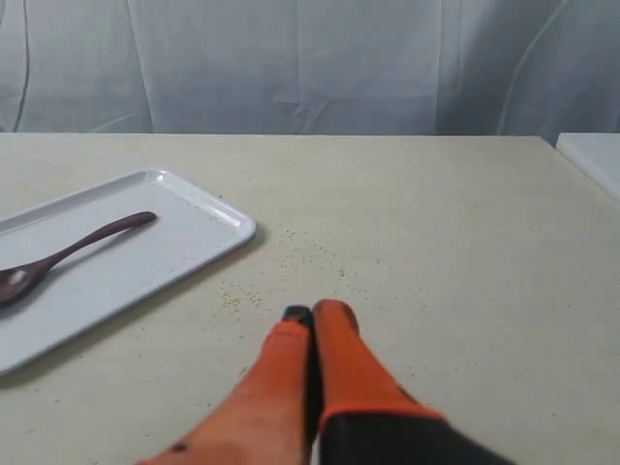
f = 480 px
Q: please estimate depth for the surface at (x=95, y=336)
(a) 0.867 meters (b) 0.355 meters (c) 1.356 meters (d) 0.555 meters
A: (b)
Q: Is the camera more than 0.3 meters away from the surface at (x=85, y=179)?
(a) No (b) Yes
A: (b)
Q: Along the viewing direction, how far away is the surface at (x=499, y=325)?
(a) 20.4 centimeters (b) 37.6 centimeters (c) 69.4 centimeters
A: (b)
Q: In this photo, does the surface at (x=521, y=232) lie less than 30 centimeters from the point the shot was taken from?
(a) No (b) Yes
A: (a)
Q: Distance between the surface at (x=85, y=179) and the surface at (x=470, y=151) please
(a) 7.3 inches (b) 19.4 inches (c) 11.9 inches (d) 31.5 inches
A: (b)
